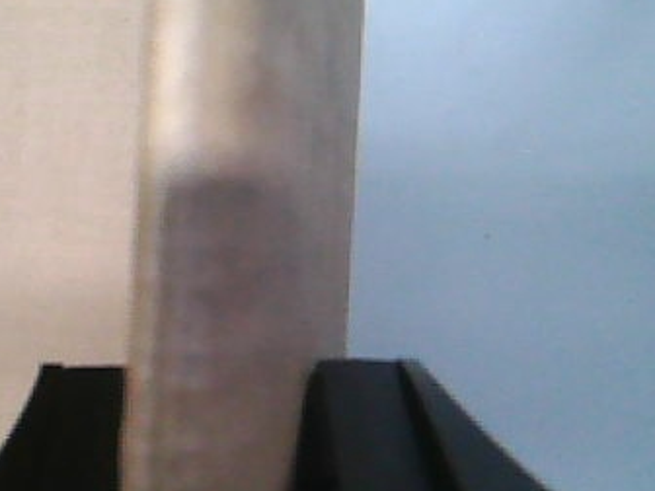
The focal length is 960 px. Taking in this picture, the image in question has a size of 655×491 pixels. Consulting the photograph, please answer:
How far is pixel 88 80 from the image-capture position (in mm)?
313

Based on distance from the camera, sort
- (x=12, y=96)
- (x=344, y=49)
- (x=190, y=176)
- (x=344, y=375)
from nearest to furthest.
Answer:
(x=190, y=176) → (x=344, y=375) → (x=344, y=49) → (x=12, y=96)

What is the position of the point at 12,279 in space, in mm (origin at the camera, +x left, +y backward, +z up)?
(106, -319, -12)

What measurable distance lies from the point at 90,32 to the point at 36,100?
0.100 feet

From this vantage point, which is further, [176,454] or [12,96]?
[12,96]

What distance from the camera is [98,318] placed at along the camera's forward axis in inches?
12.42

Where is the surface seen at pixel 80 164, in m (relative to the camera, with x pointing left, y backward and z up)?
(0.082, -0.315, 0.027)

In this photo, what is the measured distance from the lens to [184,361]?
0.083m

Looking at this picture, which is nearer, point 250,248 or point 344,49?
point 250,248

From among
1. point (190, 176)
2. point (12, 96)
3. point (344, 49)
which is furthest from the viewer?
point (12, 96)

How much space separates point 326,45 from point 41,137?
214mm

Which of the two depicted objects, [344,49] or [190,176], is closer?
[190,176]

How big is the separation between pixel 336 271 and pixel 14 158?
0.191 m

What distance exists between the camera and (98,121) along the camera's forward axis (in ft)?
1.020

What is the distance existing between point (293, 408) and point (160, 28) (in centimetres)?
4.4

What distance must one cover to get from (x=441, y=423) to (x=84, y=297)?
23.4 cm

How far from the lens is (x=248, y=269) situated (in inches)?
3.45

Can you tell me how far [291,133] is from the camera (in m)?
0.099

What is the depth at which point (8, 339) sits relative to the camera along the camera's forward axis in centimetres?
32.0

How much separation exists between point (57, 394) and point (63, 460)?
0.47 inches

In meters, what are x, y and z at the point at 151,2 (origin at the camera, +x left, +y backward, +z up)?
(0.016, -0.087, 0.022)

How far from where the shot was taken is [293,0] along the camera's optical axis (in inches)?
4.00

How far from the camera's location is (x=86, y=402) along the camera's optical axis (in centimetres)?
10.6
